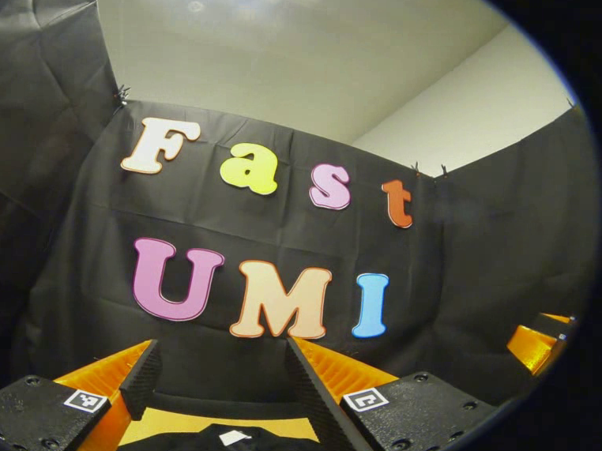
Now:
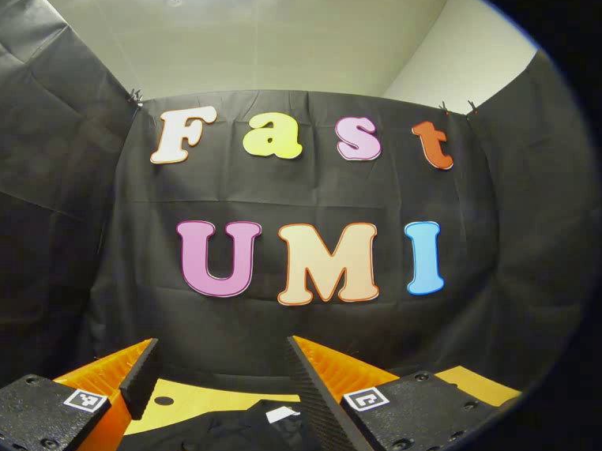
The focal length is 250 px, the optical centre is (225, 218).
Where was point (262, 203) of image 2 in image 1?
[228, 234]
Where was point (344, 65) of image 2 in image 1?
[329, 109]
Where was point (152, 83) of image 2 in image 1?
[139, 84]
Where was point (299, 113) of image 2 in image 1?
[281, 150]
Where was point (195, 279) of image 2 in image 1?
[146, 298]
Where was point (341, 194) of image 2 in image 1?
[305, 238]
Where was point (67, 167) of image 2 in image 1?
[37, 153]
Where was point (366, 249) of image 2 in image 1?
[320, 292]
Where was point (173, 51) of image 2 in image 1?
[171, 57]
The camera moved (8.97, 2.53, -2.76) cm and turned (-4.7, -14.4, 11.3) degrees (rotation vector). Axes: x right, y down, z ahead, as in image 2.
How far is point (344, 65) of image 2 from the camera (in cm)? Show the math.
Match in image 1: (329, 109)
Lens distortion: too large to triangulate
Depth by eye: about 156.3 cm
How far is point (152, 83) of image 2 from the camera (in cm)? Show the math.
Match in image 1: (139, 84)
Lens distortion: too large to triangulate
Depth by eye: about 194.0 cm
